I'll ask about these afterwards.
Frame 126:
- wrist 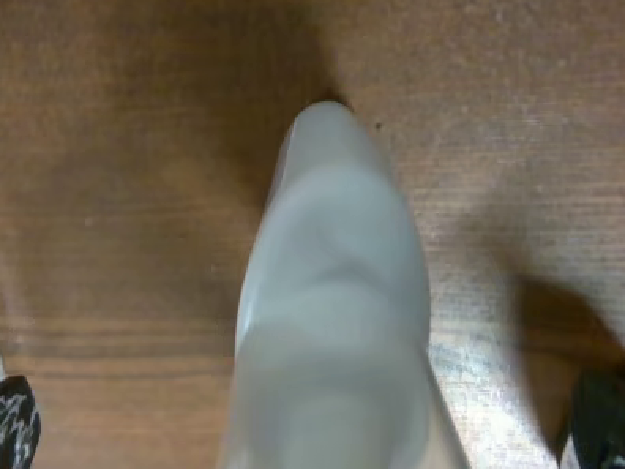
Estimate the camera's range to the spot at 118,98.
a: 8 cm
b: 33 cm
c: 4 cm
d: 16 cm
d: 16 cm

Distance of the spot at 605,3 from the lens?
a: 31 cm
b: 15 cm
b: 15 cm

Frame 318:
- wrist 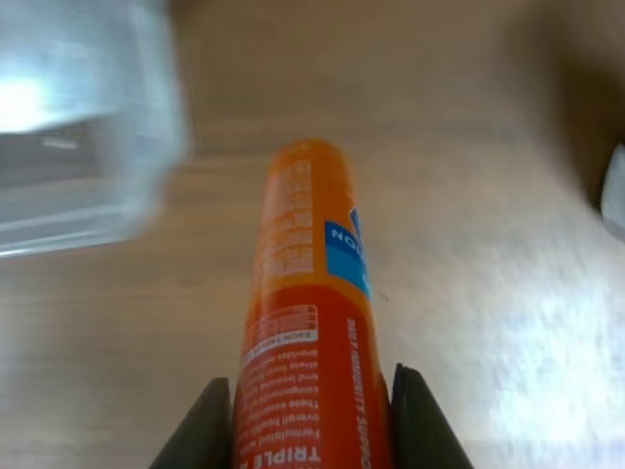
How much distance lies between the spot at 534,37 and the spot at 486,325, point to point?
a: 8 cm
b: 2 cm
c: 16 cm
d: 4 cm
c: 16 cm

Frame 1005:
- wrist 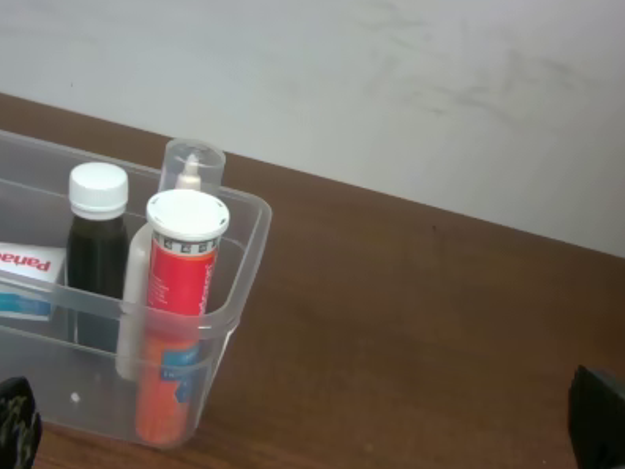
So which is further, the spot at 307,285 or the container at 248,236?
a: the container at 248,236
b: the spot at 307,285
b: the spot at 307,285

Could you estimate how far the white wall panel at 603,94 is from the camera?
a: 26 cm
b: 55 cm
b: 55 cm

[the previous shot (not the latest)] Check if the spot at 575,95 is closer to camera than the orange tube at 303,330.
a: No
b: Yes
a: No

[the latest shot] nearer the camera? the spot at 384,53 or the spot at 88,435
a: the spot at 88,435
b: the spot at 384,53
a: the spot at 88,435

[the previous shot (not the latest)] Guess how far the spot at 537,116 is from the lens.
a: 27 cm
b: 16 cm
a: 27 cm

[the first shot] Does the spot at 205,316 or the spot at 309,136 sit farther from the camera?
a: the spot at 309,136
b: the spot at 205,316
b: the spot at 205,316

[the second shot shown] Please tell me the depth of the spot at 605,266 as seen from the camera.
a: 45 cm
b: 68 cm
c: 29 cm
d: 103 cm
c: 29 cm

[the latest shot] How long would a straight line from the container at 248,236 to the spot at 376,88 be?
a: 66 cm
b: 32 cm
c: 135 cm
b: 32 cm

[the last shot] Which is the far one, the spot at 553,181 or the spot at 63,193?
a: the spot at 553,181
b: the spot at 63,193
a: the spot at 553,181

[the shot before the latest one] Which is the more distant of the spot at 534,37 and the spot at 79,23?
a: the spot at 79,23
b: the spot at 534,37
b: the spot at 534,37

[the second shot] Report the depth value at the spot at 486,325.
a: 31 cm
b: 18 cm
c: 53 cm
a: 31 cm

